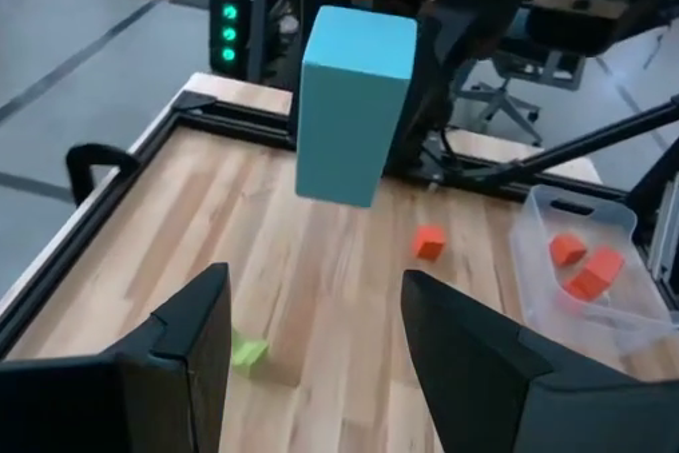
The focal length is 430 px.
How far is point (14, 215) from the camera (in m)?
1.640
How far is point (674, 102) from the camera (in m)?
0.544
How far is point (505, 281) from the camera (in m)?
0.556
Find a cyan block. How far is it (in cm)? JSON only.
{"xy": [360, 50], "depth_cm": 12.0}
